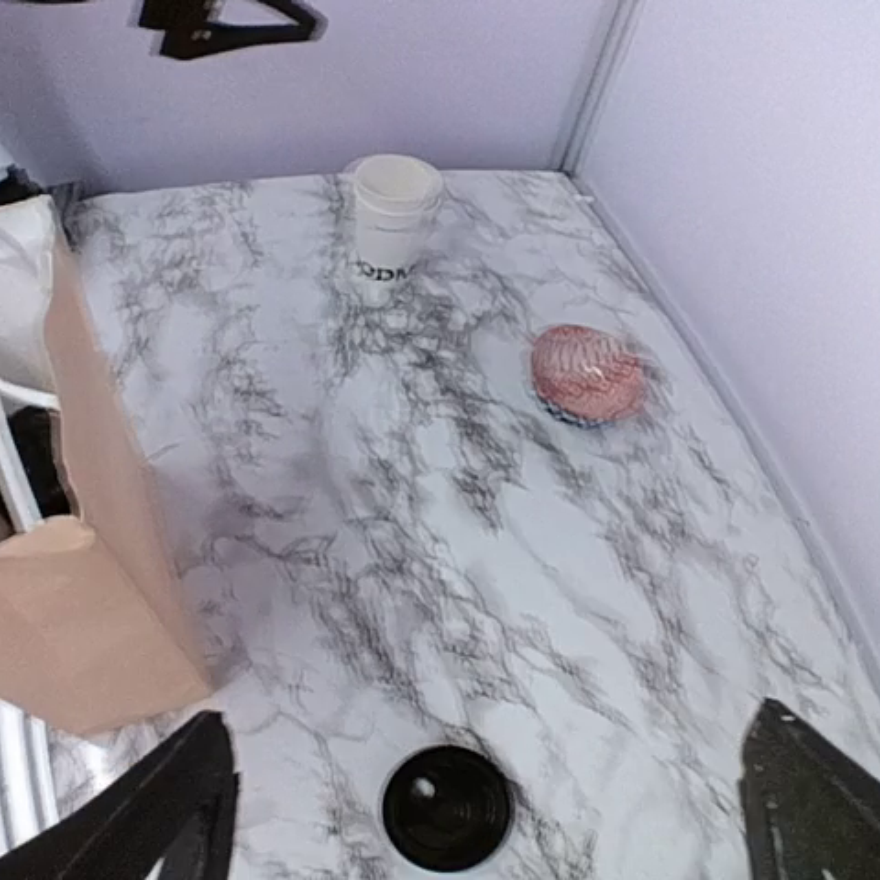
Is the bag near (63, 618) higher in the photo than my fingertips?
Yes.
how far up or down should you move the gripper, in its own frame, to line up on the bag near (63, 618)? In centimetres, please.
Go 7.8 cm down.
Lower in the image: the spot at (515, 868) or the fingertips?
The spot at (515, 868) is lower in the image.
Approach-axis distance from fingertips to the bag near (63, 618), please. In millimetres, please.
103 mm forward.
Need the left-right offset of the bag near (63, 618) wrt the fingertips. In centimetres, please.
Roughly 17.7 cm left.
